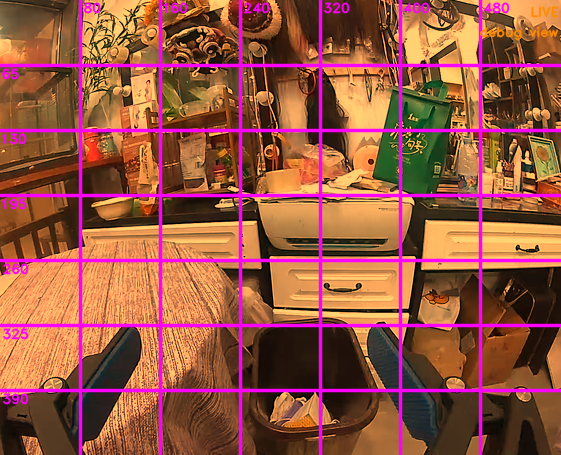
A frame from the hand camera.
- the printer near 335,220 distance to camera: 28.2 inches
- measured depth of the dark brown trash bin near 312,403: 21.9 inches
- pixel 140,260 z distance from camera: 23.0 inches
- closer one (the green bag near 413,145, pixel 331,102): the green bag near 413,145
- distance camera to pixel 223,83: 42.0 inches
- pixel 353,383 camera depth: 19.0 inches
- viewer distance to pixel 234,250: 33.0 inches
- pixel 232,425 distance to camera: 12.2 inches
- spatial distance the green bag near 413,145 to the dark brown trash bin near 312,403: 29.1 inches
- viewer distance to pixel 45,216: 50.6 inches
